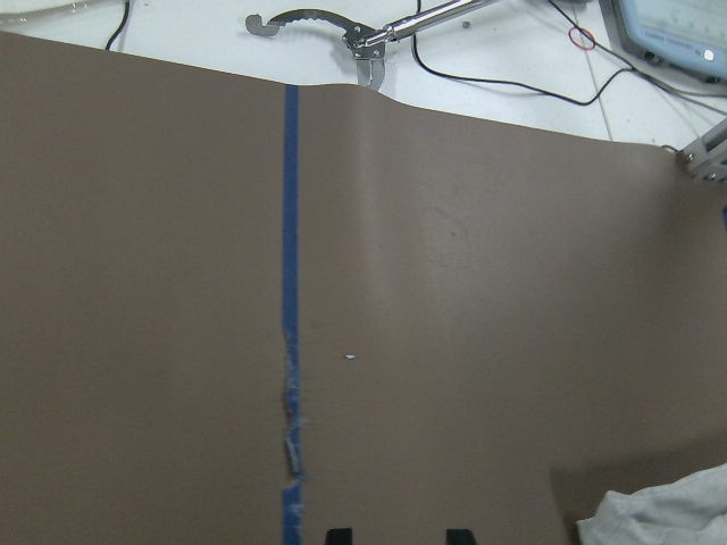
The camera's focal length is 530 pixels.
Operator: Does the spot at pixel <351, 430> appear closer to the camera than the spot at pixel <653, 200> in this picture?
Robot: Yes.
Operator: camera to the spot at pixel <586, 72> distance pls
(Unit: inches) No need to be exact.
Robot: 27 inches.
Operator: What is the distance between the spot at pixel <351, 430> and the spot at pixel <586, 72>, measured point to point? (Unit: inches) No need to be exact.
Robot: 24 inches.
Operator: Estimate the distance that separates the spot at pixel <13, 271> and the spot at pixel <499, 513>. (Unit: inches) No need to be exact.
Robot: 12 inches.
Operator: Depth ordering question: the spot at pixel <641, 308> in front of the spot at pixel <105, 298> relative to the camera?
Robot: No.
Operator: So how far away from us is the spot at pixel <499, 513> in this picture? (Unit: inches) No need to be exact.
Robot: 12 inches.
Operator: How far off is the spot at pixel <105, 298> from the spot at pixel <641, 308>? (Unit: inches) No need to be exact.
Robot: 15 inches.
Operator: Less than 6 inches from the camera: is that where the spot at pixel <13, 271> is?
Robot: No.
